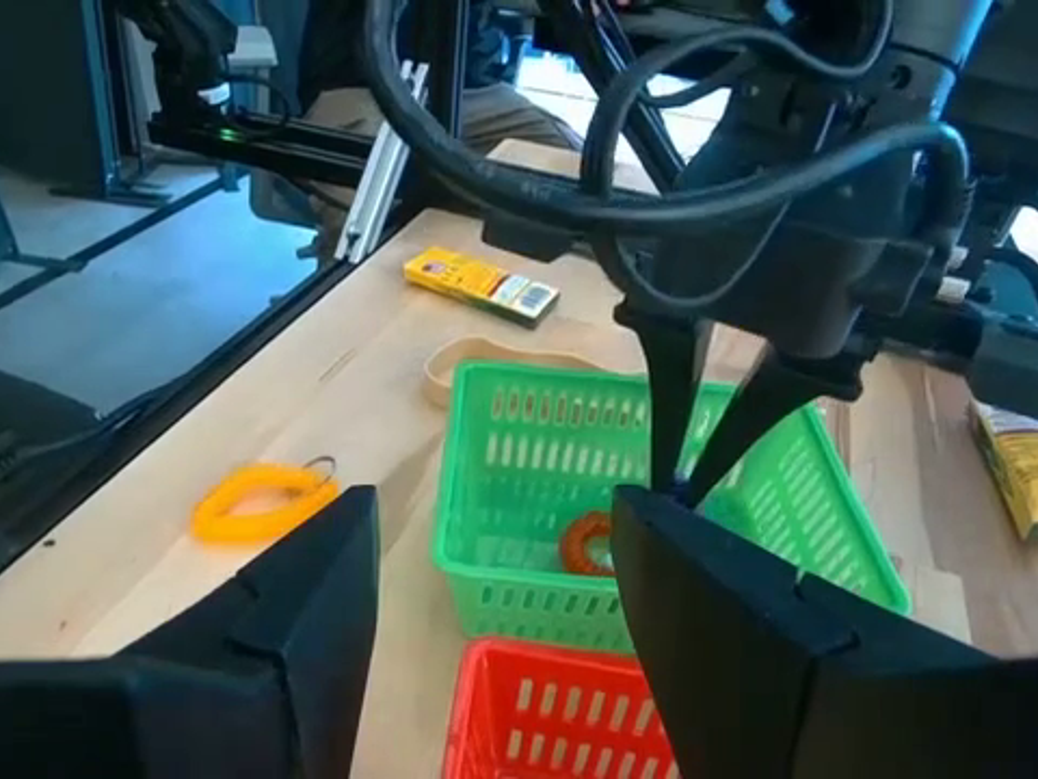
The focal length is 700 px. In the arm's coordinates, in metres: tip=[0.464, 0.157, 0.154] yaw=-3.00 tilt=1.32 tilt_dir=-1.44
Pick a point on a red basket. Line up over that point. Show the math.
Red basket: at (554, 717)
Spot straight below the gripper: below the image
Error right in the image ≈ 0.027 m
Error up in the image ≈ 0.036 m
Image right, in the arm's axes = (cos(yaw), sin(yaw)) = (cos(-3.00), sin(-3.00)) = (-0.990, -0.141)
Image up, in the arm's axes = (-sin(yaw), cos(yaw)) = (0.141, -0.990)
Move = error right × image right + error up × image up = 0.027 × (-0.990, -0.141) + 0.036 × (0.141, -0.990) = (-0.022, -0.039) m
Target = tip + move = (0.464, 0.157) + (-0.022, -0.039) = (0.442, 0.118) m
Distance to move = √((-0.022)² + (-0.039)²) = 0.045 m
Lined up to begin with (within 0.02 m)? 0.045 ≥ 0.02, so no
